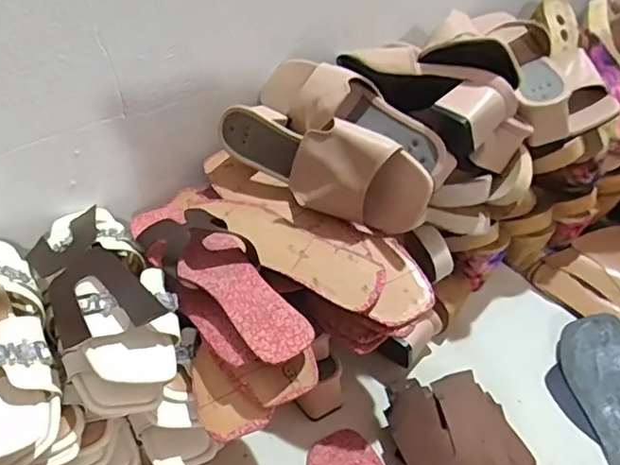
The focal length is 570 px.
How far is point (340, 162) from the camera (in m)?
0.562
